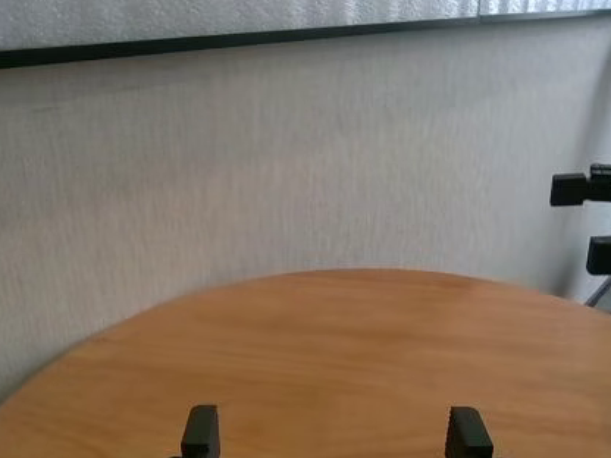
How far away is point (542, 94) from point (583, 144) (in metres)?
0.396

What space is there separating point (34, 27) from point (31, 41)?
0.033 ft

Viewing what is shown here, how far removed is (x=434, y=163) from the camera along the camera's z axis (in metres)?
0.947

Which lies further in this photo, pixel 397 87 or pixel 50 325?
pixel 397 87

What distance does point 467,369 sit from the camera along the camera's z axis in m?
0.466

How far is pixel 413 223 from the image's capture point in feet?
3.094

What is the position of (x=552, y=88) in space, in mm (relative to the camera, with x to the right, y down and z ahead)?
(532, -300, 1271)

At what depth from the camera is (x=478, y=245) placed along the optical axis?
46.22 inches

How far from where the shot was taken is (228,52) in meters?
0.574

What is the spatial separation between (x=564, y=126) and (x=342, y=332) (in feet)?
3.603

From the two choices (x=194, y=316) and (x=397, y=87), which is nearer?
(x=194, y=316)

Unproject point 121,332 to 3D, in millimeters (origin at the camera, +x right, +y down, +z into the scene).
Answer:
(-171, 96, 526)

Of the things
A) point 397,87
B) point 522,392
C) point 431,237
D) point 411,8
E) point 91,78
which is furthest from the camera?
point 431,237

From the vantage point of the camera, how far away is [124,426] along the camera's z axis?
1.331 ft

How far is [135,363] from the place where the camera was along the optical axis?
47.9 centimetres

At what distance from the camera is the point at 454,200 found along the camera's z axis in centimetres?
103.7

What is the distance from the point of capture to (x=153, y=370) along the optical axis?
470 millimetres

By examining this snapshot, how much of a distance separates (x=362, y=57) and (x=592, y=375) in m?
0.461

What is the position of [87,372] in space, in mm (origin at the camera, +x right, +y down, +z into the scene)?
(-182, 119, 468)

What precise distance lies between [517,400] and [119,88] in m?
0.408

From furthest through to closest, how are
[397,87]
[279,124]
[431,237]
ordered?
1. [431,237]
2. [397,87]
3. [279,124]

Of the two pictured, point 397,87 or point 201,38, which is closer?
point 201,38

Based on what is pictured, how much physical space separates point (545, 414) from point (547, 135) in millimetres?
1039
